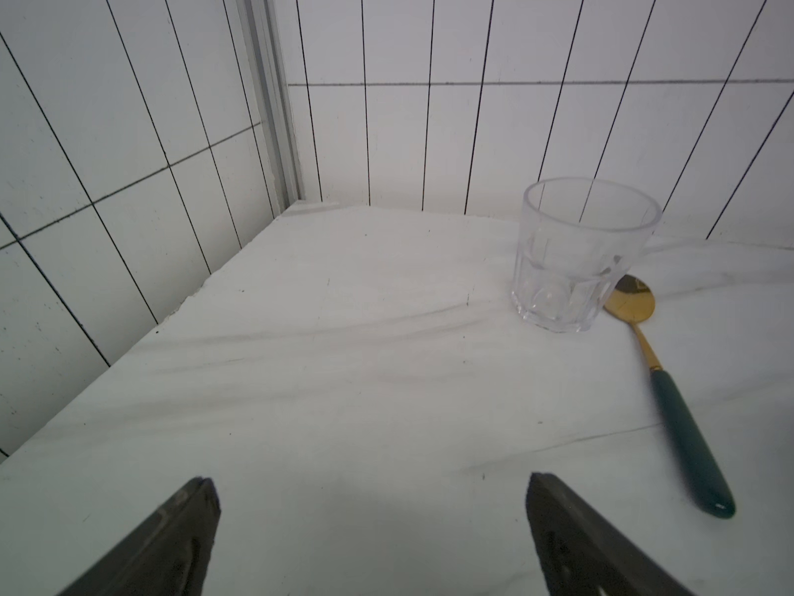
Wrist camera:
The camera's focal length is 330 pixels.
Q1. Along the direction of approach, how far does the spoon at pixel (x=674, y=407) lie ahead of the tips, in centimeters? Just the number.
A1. 8.9

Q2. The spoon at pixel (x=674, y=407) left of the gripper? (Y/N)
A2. N.

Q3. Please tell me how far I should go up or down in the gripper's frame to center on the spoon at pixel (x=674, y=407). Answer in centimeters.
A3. 5.6 down

